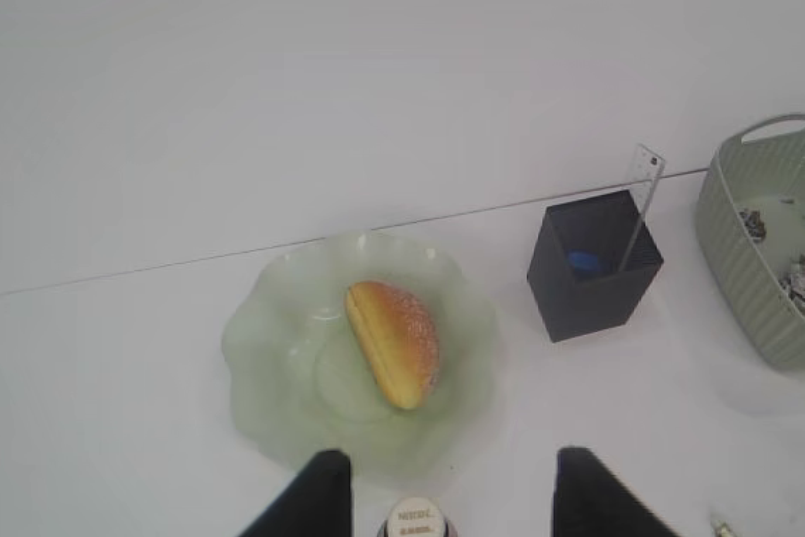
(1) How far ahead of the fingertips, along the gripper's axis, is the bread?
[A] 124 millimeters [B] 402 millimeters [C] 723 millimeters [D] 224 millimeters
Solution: B
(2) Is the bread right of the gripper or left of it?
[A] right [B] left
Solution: B
